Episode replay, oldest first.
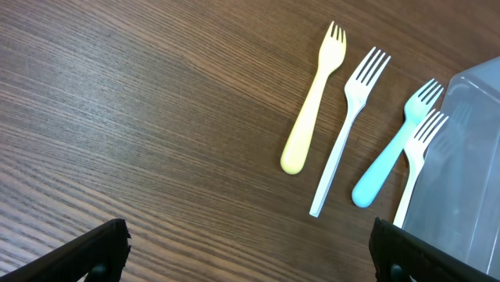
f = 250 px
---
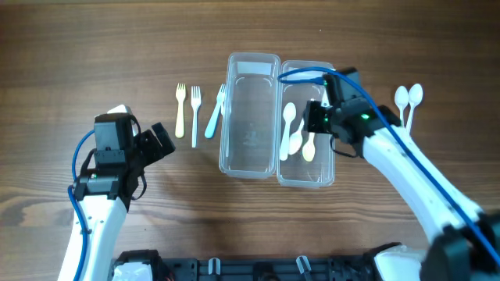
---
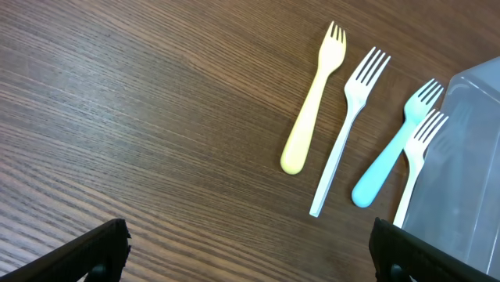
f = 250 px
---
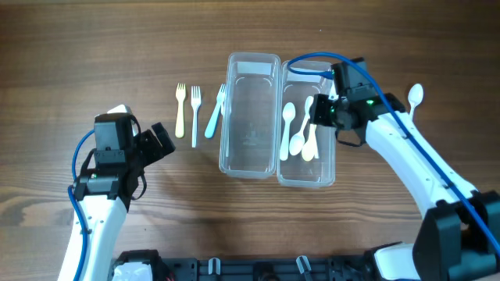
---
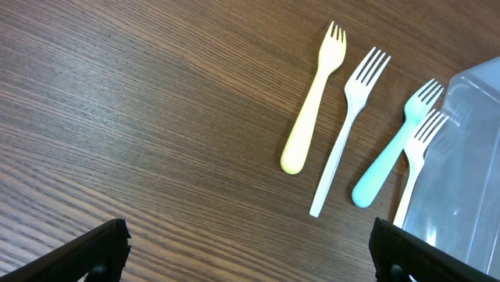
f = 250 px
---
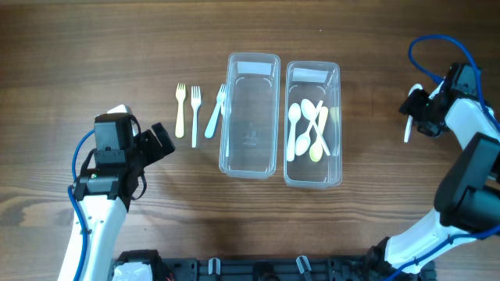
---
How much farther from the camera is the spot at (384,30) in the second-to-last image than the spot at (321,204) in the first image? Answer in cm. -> 4.5 centimeters
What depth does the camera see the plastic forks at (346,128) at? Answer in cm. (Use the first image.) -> about 24.6 centimeters
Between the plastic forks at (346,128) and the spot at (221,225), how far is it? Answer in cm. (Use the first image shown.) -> about 14.8 centimeters
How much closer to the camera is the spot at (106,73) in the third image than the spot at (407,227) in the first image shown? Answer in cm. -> 4.8 centimeters
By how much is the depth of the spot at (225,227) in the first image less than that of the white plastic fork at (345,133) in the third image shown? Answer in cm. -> 3.6 centimeters
